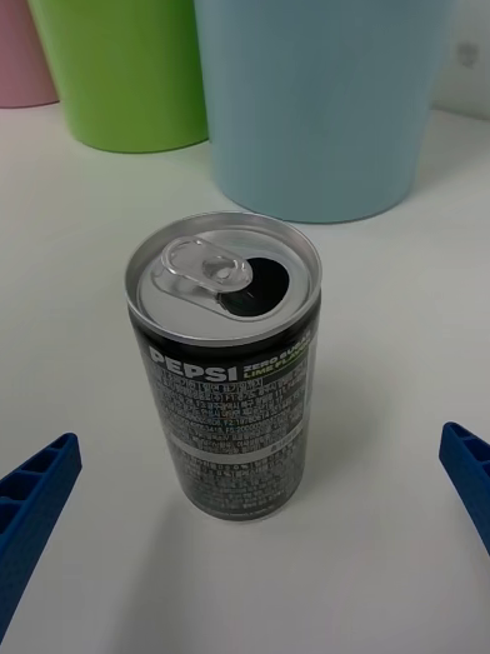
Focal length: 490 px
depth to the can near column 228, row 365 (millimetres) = 118
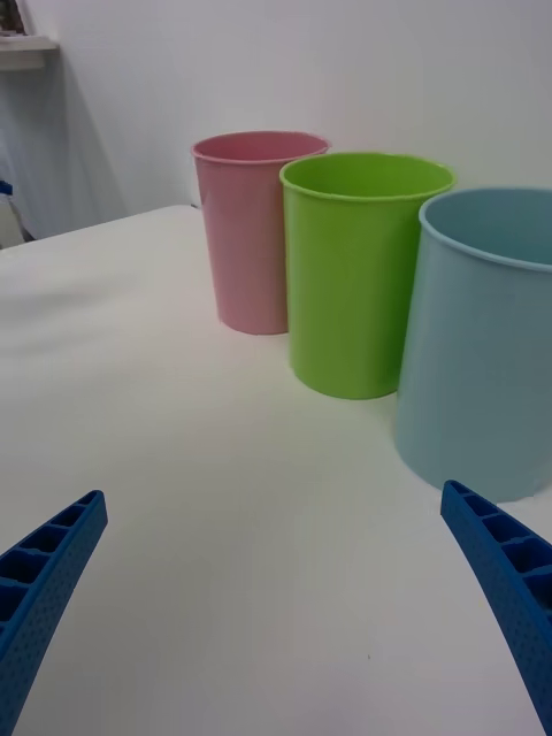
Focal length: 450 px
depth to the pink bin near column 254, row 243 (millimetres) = 521
